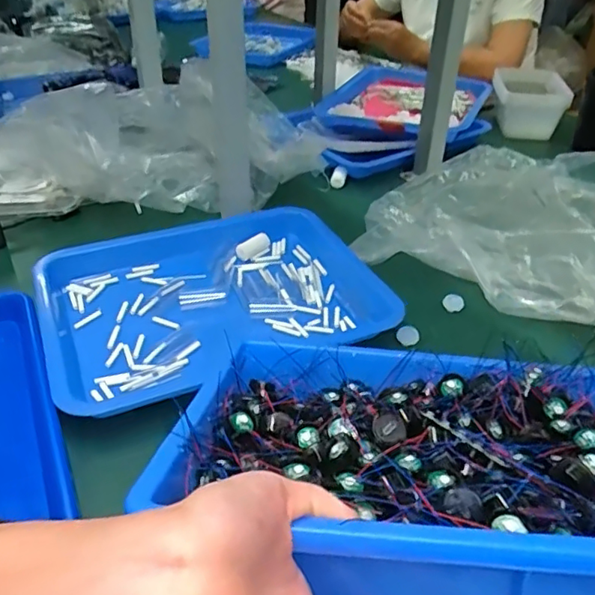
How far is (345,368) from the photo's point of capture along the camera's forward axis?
465mm

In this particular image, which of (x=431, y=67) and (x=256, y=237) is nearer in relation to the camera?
(x=256, y=237)

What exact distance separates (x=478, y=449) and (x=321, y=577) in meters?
0.143

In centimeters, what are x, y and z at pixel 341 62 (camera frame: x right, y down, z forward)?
(10.7, -57.2, 137.3)

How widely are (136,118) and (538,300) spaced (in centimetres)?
58.0

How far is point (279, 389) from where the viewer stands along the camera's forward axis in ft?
1.487

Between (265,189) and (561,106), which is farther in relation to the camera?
(561,106)

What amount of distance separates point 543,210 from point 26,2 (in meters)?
1.406

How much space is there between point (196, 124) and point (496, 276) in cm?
49.3

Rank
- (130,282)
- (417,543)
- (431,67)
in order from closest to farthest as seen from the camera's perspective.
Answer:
(417,543)
(130,282)
(431,67)

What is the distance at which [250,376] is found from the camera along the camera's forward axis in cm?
46.2

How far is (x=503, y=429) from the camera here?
39.0 centimetres

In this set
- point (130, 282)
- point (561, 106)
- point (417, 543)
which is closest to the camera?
point (417, 543)

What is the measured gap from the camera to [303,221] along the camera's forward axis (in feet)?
2.276

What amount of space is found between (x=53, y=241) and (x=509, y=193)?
0.611 meters

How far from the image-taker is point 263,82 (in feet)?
4.166

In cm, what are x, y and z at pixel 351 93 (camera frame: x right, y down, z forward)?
(10.6, -40.5, 112.1)

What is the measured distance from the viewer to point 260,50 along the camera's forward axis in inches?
60.64

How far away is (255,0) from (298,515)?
2.643 m

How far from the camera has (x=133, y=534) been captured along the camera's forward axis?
0.204 metres

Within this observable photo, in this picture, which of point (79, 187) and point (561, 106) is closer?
point (79, 187)

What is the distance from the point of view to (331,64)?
1117 mm

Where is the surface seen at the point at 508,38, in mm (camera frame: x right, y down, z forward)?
(509, -625, 1362)
